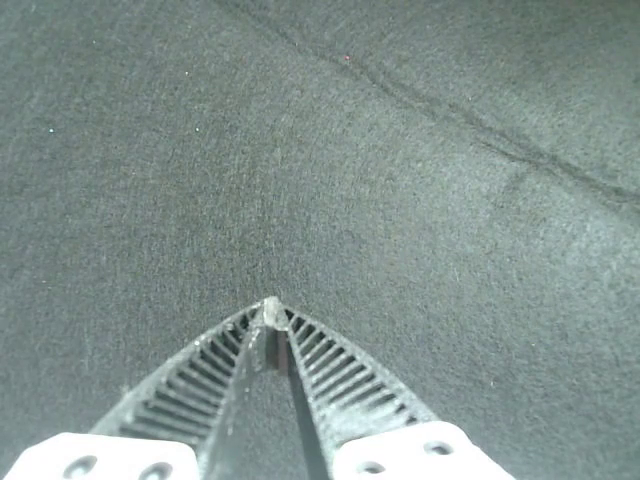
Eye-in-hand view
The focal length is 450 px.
depth from camera for point <535, 106>
Measure in cm. Format: JSON
Answer:
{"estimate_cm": 17.5}
Ranking point <553, 414> and point <610, 108> by distance from the camera, which comes out farther? Format: JSON
Answer:
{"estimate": "point <610, 108>"}
From the camera, how far is point <430, 390>? Measure in cm. Format: JSON
Answer:
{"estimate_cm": 14.6}
How far are point <535, 106> and point <64, 428> from each other? Measure in cm. Format: JSON
Answer:
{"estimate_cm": 20.9}
